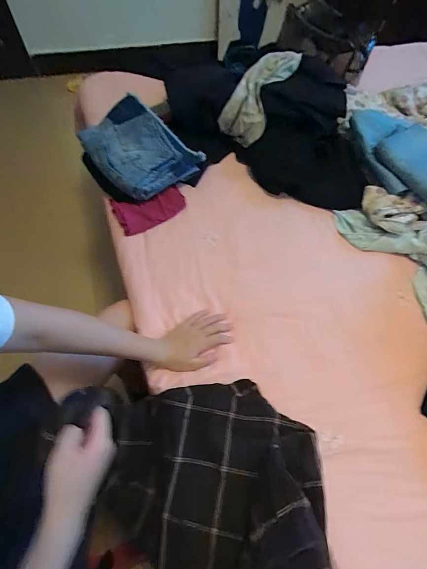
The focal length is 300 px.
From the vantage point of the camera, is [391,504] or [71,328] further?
[391,504]

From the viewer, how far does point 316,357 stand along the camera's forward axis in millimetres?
575

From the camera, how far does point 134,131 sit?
2.478ft

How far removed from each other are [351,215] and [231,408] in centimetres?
55.9

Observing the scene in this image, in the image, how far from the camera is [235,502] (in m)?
0.440

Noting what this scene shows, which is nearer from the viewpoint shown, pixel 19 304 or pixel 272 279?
pixel 19 304

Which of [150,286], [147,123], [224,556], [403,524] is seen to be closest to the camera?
[224,556]

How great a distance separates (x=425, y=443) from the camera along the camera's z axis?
509mm

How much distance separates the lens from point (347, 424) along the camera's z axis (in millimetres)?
515

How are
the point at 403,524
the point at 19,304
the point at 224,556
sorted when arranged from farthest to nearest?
the point at 403,524
the point at 224,556
the point at 19,304

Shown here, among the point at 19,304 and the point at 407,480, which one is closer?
the point at 19,304

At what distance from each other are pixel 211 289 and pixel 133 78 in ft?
2.626

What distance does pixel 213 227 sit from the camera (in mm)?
726

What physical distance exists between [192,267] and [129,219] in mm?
182

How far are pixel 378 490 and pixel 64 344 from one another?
52.3 cm

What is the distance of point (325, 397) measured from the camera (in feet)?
1.759

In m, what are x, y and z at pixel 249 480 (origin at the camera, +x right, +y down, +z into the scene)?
(0.053, 0.290, 0.451)

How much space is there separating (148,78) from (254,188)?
21.21 inches

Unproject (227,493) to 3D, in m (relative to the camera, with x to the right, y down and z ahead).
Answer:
(0.021, 0.307, 0.447)

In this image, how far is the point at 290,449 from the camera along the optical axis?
1.498ft

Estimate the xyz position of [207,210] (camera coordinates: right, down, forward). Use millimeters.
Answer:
(-15, -183, 749)

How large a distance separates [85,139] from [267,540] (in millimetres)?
878

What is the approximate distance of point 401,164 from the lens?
748 mm
